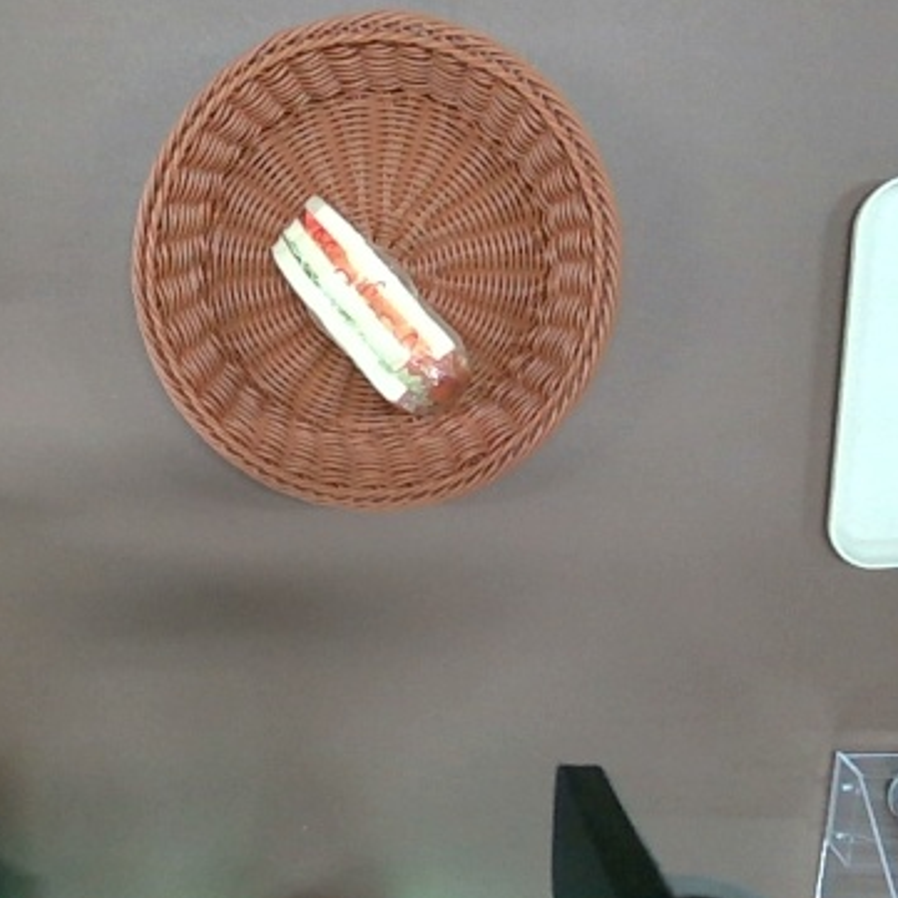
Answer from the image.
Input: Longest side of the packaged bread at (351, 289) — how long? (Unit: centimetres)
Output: My estimate is 15.9 cm.
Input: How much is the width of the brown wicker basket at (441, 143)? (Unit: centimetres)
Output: Maybe 29.0 cm.
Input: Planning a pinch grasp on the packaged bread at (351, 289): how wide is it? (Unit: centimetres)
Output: Something like 5.5 cm.
